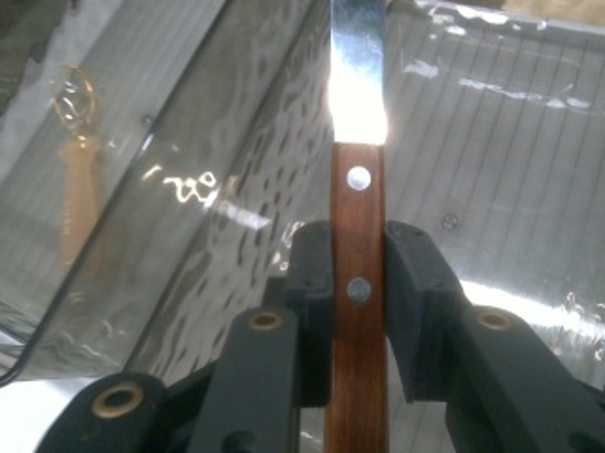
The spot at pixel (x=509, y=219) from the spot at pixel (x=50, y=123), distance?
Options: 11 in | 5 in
11 in
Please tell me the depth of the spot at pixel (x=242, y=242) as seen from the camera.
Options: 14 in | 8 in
8 in
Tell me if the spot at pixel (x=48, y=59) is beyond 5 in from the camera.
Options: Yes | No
Yes
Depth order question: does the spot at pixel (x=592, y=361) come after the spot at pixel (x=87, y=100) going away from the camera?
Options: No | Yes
No
